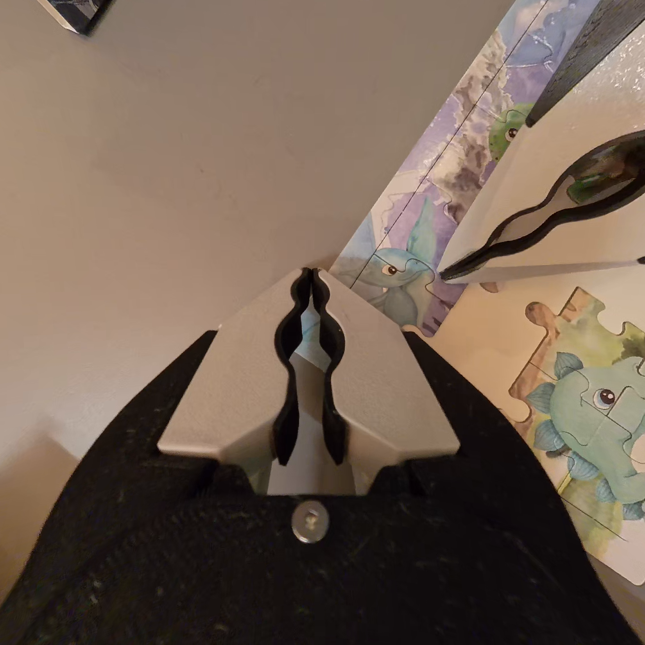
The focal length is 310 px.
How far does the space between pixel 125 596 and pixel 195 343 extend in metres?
0.06

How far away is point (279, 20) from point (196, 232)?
11.2cm

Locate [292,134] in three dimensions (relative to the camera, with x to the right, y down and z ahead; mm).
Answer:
(-15, -93, 149)

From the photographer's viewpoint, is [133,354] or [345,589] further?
[133,354]

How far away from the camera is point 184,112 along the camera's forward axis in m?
0.14

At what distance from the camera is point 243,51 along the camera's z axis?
5.73 inches

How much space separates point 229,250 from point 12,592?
126 millimetres

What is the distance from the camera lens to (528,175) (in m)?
0.11

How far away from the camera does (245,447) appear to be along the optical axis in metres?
0.07

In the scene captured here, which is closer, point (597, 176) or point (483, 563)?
point (483, 563)

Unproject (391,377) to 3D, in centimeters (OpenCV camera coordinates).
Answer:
(1.8, 1.4, 8.3)

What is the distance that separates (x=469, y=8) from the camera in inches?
5.99

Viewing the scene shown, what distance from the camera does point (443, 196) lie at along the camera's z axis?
155 mm

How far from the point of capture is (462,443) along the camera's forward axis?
0.224 feet

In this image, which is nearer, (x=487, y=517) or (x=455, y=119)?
(x=487, y=517)

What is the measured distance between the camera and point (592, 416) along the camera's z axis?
16.5cm

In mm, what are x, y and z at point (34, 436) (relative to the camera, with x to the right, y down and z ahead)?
(-133, 52, 146)

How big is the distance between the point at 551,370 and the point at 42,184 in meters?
0.26

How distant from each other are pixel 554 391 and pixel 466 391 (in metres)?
0.12

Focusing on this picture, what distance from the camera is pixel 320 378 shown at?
0.15 metres

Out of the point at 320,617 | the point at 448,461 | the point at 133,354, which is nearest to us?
the point at 320,617

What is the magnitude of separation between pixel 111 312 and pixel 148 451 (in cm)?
10.9

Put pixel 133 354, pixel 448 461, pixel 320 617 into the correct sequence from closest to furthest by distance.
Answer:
pixel 320 617, pixel 448 461, pixel 133 354
